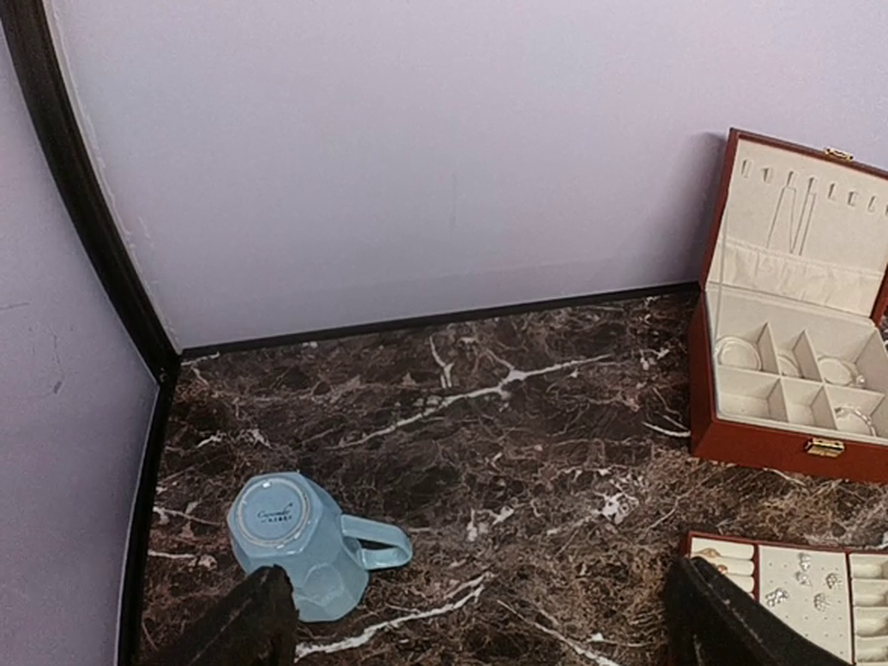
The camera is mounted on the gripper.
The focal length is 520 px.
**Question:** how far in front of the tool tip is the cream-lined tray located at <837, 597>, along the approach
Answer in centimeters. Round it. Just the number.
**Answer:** 12

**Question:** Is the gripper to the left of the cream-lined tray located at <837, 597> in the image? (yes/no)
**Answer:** yes

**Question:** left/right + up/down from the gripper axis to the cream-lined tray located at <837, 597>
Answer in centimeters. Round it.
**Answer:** right 28 / down 23

